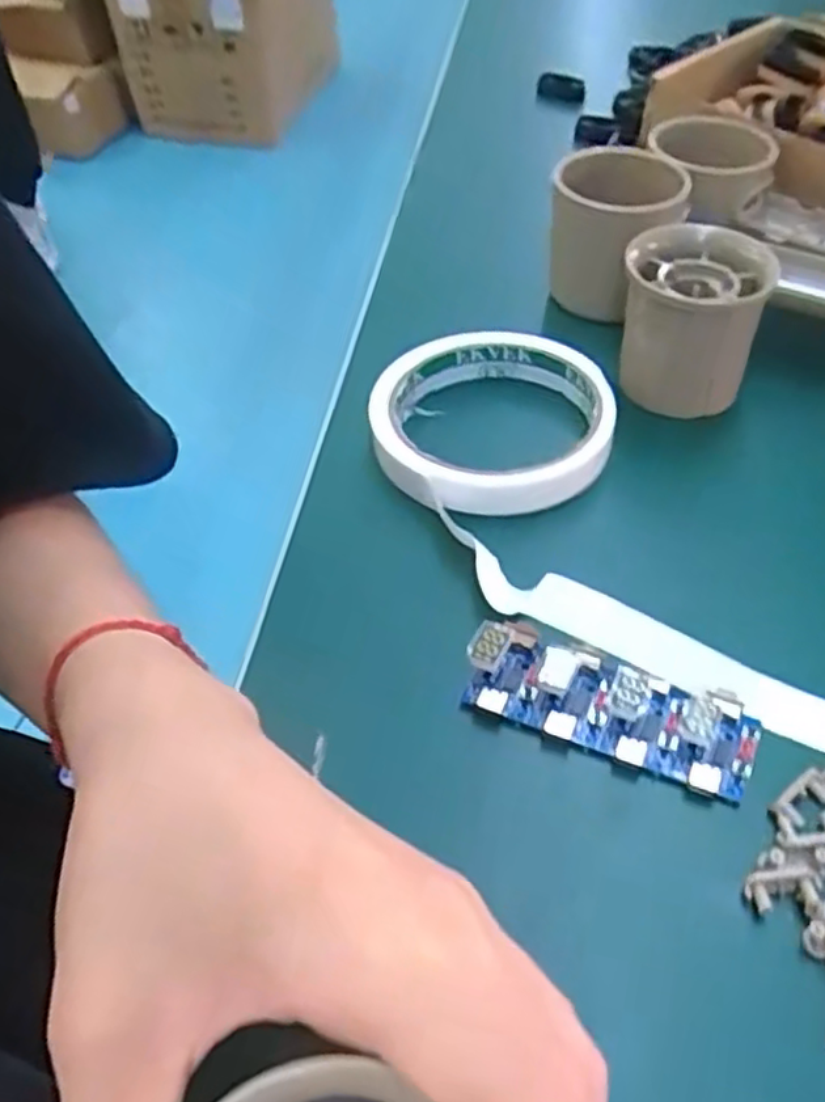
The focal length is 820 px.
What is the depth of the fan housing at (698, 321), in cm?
32.3
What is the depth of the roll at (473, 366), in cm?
31.6
